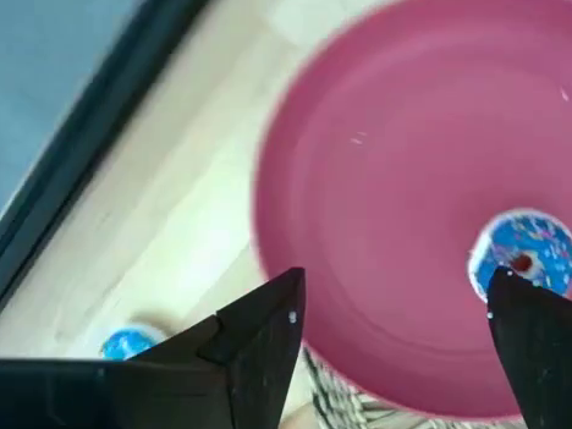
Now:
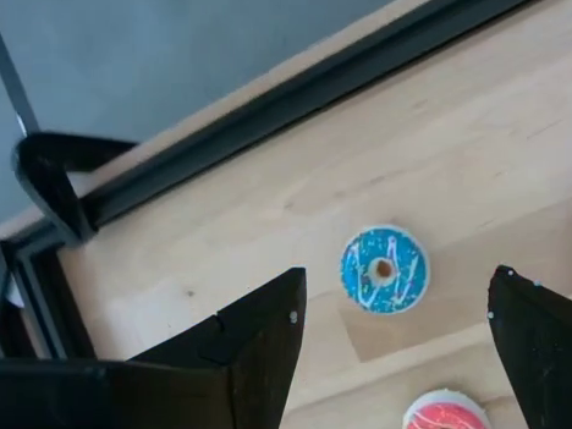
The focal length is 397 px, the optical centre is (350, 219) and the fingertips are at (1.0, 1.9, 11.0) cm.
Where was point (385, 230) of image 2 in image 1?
[118, 333]
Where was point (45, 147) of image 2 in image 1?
out of view
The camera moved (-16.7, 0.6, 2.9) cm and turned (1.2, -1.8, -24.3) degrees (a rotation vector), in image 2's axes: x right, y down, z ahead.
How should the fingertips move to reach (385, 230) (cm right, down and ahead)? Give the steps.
Match in image 1: (118, 333)
Lens distortion: small
Corrected for the turn = (118, 333) rotated by (-1.2, 1.8, 24.3) degrees = (106, 238)
Parallax in x = 106 − 385 = -279 px
Pixels from centre = 106 − 350 = -244 px
Depth = (focal length × move right − pixels from centre × move ahead) / parallax = (397 × (-16.7) − (-244) × 2.9) / (-279) = (-6629.9 − (-707.6)) / (-279) = -5922.3 / (-279) = 21.2 cm
Right of the camera = (x − centre x) × depth / focal length = (385 − 350) × 21.2 / 397 = 1.9 cm
Down from the camera = (y − centre y) × depth / focal length = (230 − 219) × 21.2 / 397 = 0.6 cm
Offset = (right, down, depth) − fingertips = (1.9, 0.6, 21.2) − (1.0, 1.9, 11.0) = (0.9, -1.3, 10.2) cm
Between the fingers? no
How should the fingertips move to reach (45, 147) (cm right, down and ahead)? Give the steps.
Match in image 1: out of view, so can't triangulate
Depth ≈ 23.6 cm
Right of the camera ≈ -18.4 cm
Down from the camera ≈ -4.4 cm
Offset = (right, down, depth) − fingertips = (-18.4, -4.4, 23.6) − (1.0, 1.9, 11.0) = (-19.4, -6.3, 12.6) cm
Between the fingers? no
